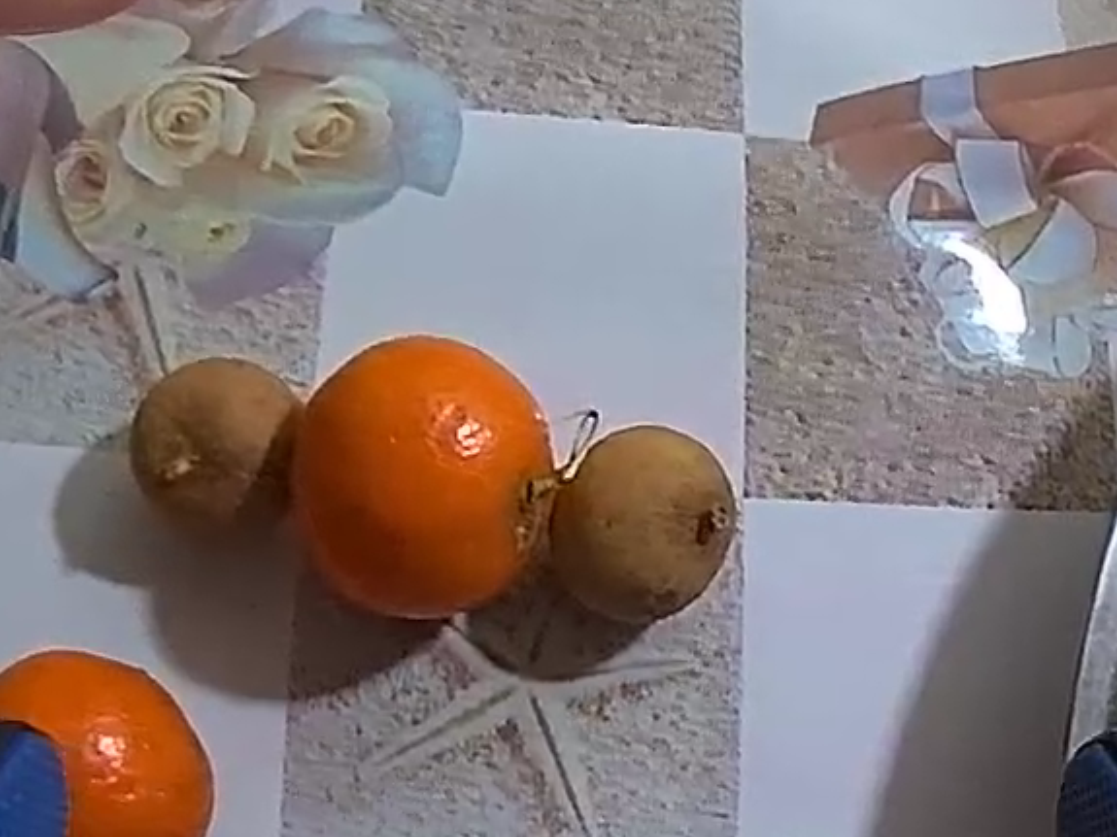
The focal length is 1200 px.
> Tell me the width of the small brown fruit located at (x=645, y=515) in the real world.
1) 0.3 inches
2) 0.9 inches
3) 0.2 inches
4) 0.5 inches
2)
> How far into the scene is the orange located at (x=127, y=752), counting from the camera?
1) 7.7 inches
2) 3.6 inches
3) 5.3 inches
3)
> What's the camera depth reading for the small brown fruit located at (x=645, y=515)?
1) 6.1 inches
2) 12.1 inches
1)
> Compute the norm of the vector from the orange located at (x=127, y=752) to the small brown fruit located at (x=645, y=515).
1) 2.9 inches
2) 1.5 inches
1)
